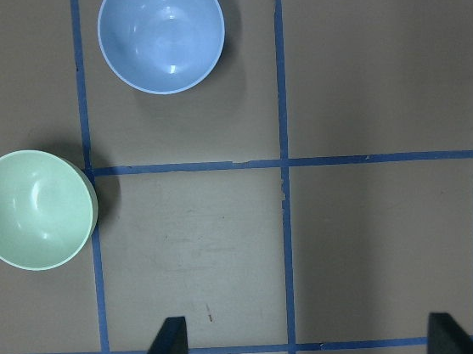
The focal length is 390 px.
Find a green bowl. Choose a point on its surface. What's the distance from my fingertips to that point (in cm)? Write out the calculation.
Where the fingertips would meet: at (304, 323), depth ≈ 16.0 cm
Green bowl: at (47, 198), depth ≈ 48.3 cm
Ahead = object depth − fingertip depth = 48.3 − 16.0 = 32.3 cm
Right of the fingertips ≈ -29.0 cm
Down from the fingertips ≈ -3.8 cm
Straight-line distance = √(ahead² + right² + down²) = √(32.3² + (-29.0)² + (-3.8)²) = 43.6 cm
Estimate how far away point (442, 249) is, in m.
0.495
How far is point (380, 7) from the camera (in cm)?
46.7
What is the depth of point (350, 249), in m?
0.496
